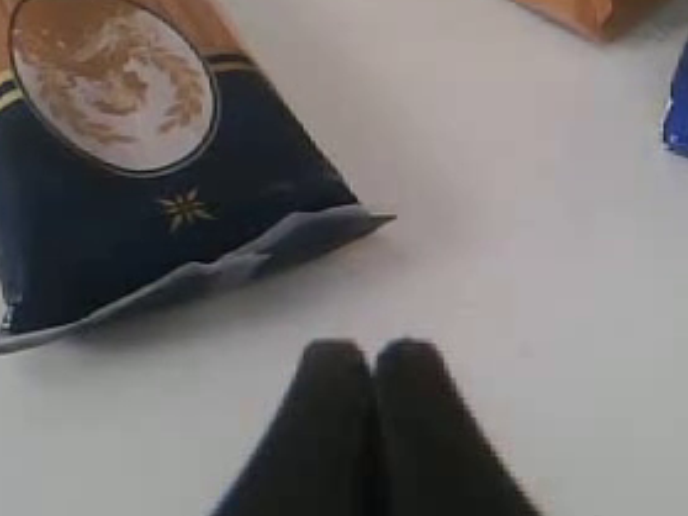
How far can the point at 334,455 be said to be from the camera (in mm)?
95

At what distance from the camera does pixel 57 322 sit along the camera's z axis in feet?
0.90

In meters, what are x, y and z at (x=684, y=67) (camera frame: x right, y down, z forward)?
(0.101, -0.056, 0.357)

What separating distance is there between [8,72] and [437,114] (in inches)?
5.05

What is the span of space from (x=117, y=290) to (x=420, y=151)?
0.11m

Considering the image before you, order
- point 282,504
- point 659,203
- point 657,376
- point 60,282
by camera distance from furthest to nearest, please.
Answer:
point 659,203 > point 657,376 > point 60,282 > point 282,504

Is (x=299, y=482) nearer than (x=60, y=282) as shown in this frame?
Yes

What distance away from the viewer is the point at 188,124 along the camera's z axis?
0.32 meters

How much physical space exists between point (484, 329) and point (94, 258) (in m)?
0.10

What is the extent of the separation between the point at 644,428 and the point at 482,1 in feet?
0.56

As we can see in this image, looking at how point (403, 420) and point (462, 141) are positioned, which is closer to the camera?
point (403, 420)

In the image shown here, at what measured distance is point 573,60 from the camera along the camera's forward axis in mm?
395

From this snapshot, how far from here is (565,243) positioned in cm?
33.8

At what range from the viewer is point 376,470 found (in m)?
0.09

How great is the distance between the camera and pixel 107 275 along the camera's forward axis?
0.28 metres

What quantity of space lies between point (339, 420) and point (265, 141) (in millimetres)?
222

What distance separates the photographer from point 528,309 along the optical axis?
32.1 centimetres

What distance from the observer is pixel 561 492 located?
285mm

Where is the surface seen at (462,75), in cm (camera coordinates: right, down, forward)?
(3.8, -5.8, 38.2)

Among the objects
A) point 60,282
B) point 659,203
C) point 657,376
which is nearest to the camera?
point 60,282

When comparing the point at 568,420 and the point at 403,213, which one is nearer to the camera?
the point at 568,420

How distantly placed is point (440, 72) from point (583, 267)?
0.279 feet

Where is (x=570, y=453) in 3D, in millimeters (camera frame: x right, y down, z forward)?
(53, 45, 293)
